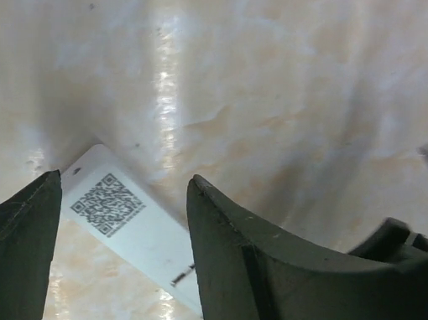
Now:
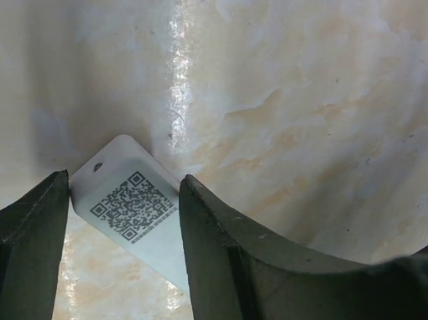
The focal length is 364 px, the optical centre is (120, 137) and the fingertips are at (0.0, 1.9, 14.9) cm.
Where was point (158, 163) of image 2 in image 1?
[128, 168]
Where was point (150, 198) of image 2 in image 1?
[121, 197]
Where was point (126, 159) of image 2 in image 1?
[101, 164]
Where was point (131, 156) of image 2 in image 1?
[106, 162]
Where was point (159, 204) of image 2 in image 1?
[130, 202]
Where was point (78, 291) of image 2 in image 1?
[62, 287]
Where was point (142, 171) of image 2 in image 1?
[114, 173]
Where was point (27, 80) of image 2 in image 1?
[15, 99]
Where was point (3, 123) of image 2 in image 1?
out of view
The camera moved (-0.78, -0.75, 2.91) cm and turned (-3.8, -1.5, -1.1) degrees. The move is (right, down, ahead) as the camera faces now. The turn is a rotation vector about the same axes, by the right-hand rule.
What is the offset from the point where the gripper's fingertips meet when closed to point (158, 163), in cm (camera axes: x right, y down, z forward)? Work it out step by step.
Same point in image 1: (128, 168)
Lens distortion: small
Without the rotation = (128, 168) rotated by (3.8, 1.5, 1.1) degrees = (137, 144)
Disparity in x = 137 - 158 = -21 px
Pixels from centre = 137 - 120 = 17 px
Depth = (focal length × move right - pixels from centre × move ahead) / disparity = (364 × (-0.78) - 17 × 2.91) / (-21) = (-283.92 - 49.47) / (-21) = -333.39 / (-21) = 15.9 cm
Right of the camera = (x - centre x) × depth / focal length = (158 - 120) × 15.9 / 364 = 1.7 cm
Down from the camera = (y - centre y) × depth / focal length = (163 - 137) × 15.9 / 364 = 1.1 cm
Offset = (right, down, depth) - fingertips = (1.7, 1.1, 15.9) - (0.0, 1.9, 14.9) = (1.7, -0.8, 1.0) cm
Is that point where the fingertips would close? maybe
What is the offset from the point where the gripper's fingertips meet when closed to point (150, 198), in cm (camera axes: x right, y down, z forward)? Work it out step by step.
Same point in image 1: (121, 197)
Lens distortion: small
Without the rotation = (121, 197) rotated by (3.8, 1.5, 1.1) degrees = (130, 173)
Disparity in y = 173 - 198 = -25 px
Pixels from centre = 173 - 137 = 36 px
Depth = (focal length × move down - pixels from centre × move ahead) / disparity = (364 × (-0.75) - 36 × 2.91) / (-25) = (-273 - 104.76) / (-25) = -377.76 / (-25) = 15.1 cm
Right of the camera = (x - centre x) × depth / focal length = (150 - 120) × 15.1 / 364 = 1.2 cm
Down from the camera = (y - centre y) × depth / focal length = (198 - 137) × 15.1 / 364 = 2.5 cm
Offset = (right, down, depth) - fingertips = (1.2, 2.5, 15.1) - (0.0, 1.9, 14.9) = (1.2, 0.6, 0.2) cm
Is that point where the fingertips would close? yes
